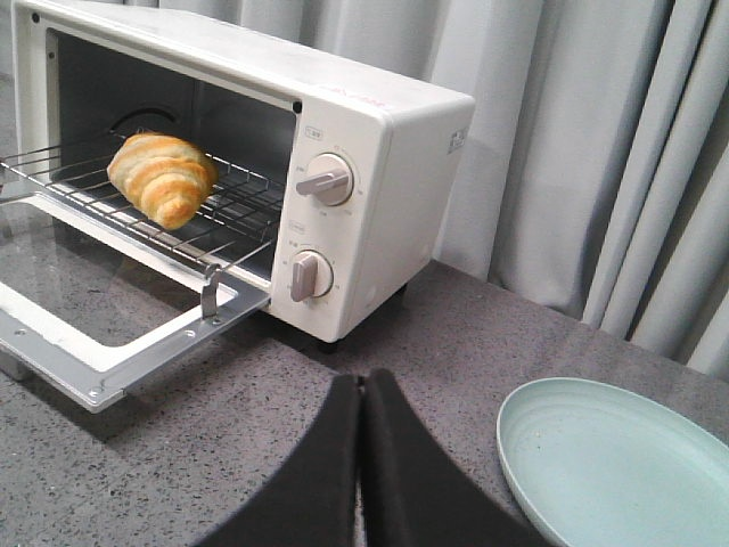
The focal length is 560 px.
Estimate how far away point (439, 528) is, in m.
0.063
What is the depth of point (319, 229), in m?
0.405
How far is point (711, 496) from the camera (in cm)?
40.0
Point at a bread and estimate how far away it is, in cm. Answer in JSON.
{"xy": [163, 173], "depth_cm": 44.4}
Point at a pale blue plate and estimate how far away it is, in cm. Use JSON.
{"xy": [606, 467], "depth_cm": 40.9}
